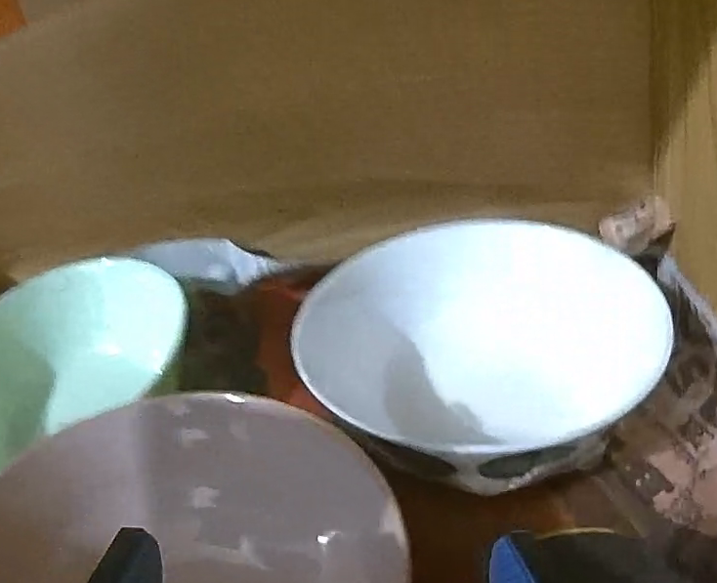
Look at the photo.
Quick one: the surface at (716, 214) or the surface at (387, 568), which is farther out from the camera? The surface at (716, 214)
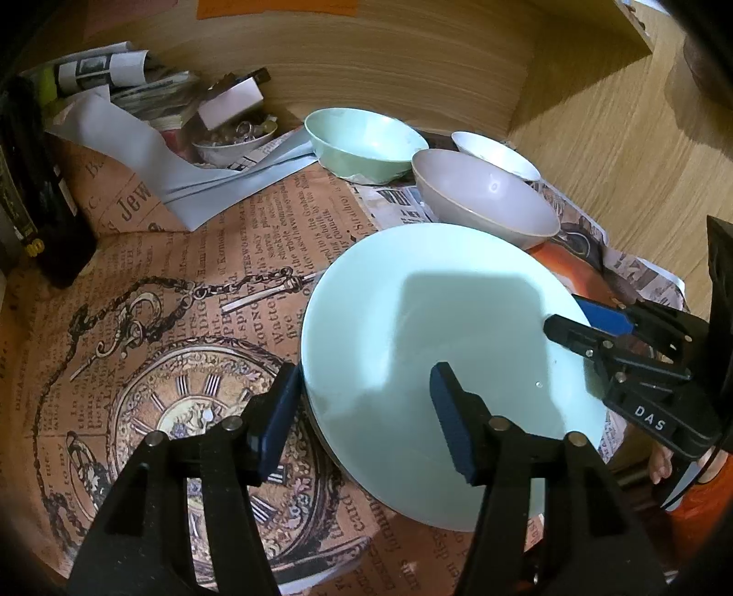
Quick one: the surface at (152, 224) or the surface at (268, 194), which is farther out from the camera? The surface at (268, 194)
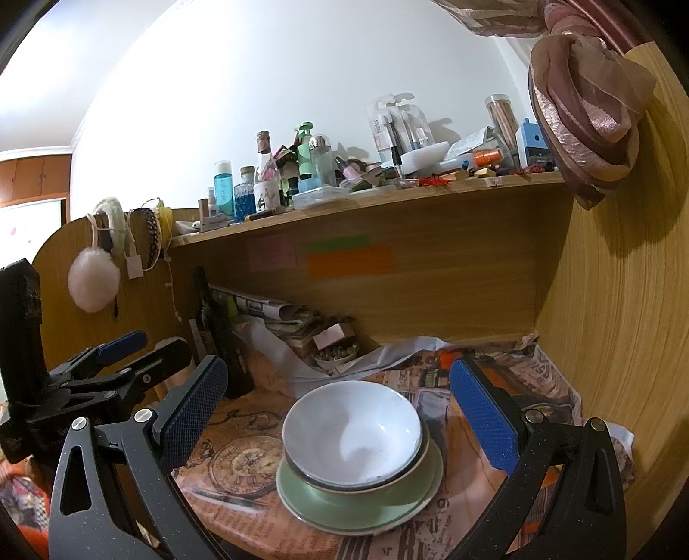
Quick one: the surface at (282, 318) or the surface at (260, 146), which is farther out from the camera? The surface at (282, 318)
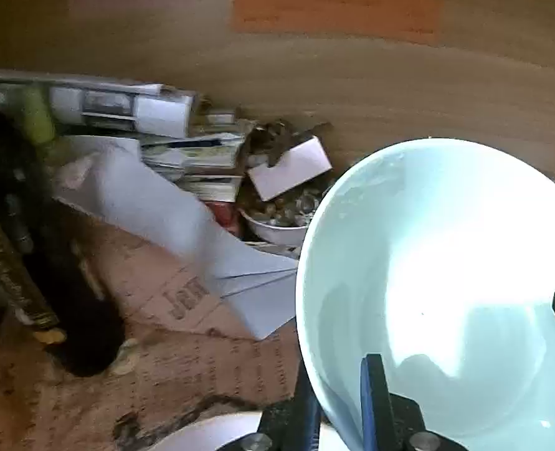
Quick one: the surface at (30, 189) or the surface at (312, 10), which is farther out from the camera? The surface at (312, 10)
